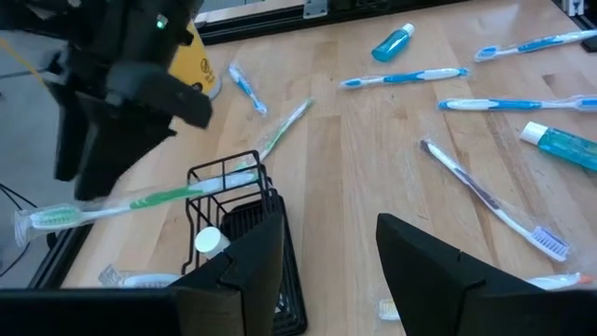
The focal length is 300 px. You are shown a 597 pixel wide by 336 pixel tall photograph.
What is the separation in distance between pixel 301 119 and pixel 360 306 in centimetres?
28.0

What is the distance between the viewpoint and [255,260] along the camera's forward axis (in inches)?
2.77

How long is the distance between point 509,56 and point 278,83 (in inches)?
14.44

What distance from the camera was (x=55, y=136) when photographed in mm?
2164

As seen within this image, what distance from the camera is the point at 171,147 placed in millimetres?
486

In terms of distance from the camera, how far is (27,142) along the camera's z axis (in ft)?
7.182

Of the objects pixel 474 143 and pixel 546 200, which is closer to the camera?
pixel 546 200

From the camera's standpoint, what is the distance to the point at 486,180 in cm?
33.8

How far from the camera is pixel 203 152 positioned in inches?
18.19

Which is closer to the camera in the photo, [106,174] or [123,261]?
[106,174]

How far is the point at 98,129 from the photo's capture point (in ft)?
0.622

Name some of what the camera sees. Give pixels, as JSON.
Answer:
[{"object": "green toothbrush", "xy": [140, 202]}]

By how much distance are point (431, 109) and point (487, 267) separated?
39.6cm

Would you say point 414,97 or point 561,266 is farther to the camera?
point 414,97

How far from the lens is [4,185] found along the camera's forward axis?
6.302 feet

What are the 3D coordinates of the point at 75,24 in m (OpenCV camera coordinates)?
(-0.135, -0.088, 0.179)

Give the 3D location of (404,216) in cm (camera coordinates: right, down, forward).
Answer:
(11.4, 5.0, 33.2)

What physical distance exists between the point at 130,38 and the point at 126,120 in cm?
5.6
